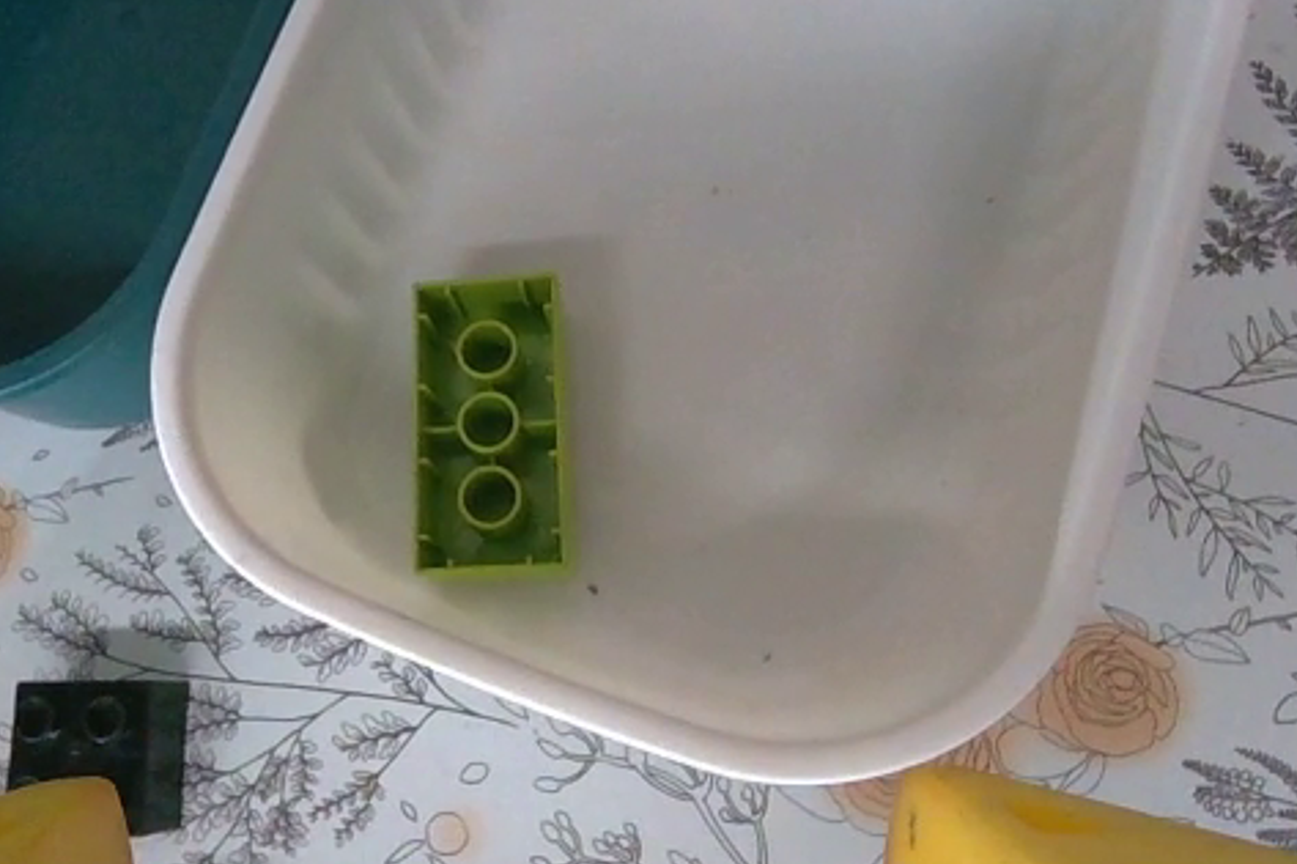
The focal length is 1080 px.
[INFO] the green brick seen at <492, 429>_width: 3.1 cm
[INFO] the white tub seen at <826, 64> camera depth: 25.6 cm
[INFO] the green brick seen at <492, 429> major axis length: 6.3 cm
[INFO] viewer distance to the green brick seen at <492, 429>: 22.8 cm
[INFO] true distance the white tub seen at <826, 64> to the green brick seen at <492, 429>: 12.2 cm
